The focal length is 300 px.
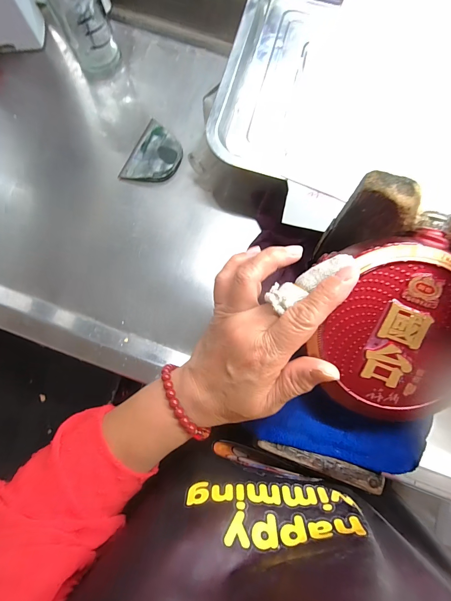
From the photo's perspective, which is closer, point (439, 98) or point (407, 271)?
point (407, 271)

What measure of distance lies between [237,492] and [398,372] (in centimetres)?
15.2

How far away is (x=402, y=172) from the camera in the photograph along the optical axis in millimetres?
411

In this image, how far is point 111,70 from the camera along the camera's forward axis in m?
0.406

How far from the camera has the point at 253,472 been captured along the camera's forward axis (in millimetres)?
257

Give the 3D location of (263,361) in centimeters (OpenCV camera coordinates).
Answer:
(2.5, 4.0, 19.6)

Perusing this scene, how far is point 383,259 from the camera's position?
0.210 meters

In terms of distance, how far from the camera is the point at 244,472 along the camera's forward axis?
25.7 cm

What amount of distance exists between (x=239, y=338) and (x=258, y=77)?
306mm

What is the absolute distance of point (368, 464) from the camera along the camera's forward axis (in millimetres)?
266

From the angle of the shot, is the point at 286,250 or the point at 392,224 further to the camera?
the point at 392,224

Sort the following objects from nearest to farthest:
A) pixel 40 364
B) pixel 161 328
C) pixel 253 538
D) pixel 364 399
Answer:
pixel 253 538
pixel 364 399
pixel 161 328
pixel 40 364

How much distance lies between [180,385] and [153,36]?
1.516ft

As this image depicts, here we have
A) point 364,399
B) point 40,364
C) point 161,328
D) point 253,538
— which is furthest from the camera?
point 40,364

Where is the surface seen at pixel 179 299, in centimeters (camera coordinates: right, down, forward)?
(-5.2, -0.1, 34.4)

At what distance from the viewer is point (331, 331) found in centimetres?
22.3

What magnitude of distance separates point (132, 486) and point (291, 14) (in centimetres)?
51.9

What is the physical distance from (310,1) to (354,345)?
1.296 ft

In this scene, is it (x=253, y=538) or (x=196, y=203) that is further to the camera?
(x=196, y=203)

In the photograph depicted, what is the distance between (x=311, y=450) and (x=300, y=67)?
404mm

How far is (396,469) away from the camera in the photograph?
264 mm

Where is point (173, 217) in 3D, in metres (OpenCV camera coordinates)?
(-0.062, -0.099, 0.362)

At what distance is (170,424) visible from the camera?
230 millimetres
